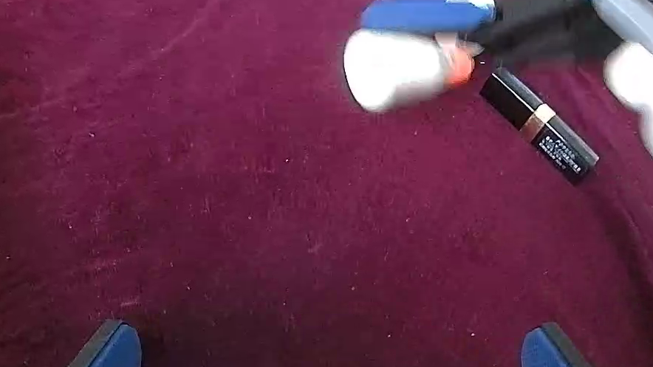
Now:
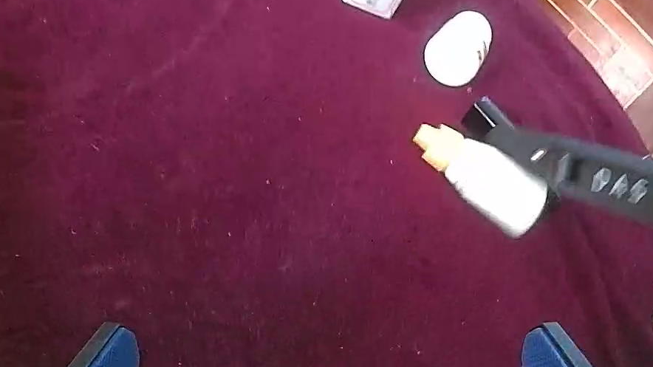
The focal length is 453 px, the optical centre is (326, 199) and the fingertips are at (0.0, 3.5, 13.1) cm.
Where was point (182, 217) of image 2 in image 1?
[194, 202]
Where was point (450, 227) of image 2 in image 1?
[489, 197]
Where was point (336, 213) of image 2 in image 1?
[366, 187]
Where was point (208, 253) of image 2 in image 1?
[226, 238]
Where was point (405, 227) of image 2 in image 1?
[443, 199]
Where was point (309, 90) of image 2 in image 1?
[320, 65]
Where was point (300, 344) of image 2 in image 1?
[330, 328]
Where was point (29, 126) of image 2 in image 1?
[20, 119]
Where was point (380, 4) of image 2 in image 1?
out of view
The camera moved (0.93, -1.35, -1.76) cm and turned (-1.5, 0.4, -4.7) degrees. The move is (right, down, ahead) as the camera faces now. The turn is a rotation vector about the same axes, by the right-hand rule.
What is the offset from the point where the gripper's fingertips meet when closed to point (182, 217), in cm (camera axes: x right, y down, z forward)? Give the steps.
Same point in image 1: (194, 202)
Lens distortion: small
With the camera's turn undone = (194, 202) rotated by (1.5, -0.4, 4.7) degrees = (191, 179)
Disparity in y = 179 - 217 = -38 px
Pixels from centre = 179 - 199 = -20 px
Depth = (focal length · move down - pixels from centre · move ahead) / disparity = (453 · (-1.35) - (-20) · (-1.76)) / (-38) = (-611.55 - 35.2) / (-38) = -646.75 / (-38) = 17.0 cm
Right of the camera ≈ -5.6 cm
Down from the camera ≈ 0.7 cm
From the fingertips = (right, down, depth) - fingertips = (-5.6, 0.7, 17.0) - (0.0, 3.5, 13.1) = (-5.6, -2.8, 3.9) cm
Between the fingers? no
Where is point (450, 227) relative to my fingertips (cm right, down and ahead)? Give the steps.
Same point in image 1: (489, 197)
Lens distortion: too large to triangulate
Depth by eye ≈ 20.5 cm
Right of the camera = (x - centre x) · depth / focal length = (450 - 326) · 20.5 / 453 = 5.6 cm
Down from the camera = (y - centre y) · depth / focal length = (227 - 199) · 20.5 / 453 = 1.3 cm
From the fingertips = (right, down, depth) - fingertips = (5.6, 1.3, 20.5) - (0.0, 3.5, 13.1) = (5.6, -2.2, 7.4) cm
Between the fingers? no
